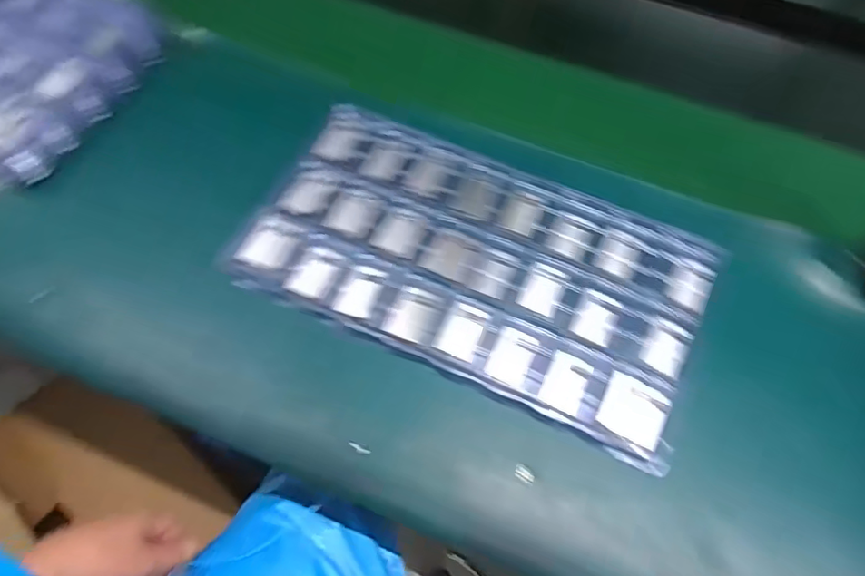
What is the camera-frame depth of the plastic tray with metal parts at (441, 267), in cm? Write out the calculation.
Edge pixels: (285, 178), (686, 362)
True size across the line of sight ≈ 37.9 cm
Apparent size = √((686 - 285)² + (362 - 178)²) = 441 px
Focal length ≈ 560 px
Distance from the camera = focal length · true size / apparent size = 560 · 37.9 / 441 = 48.1 cm
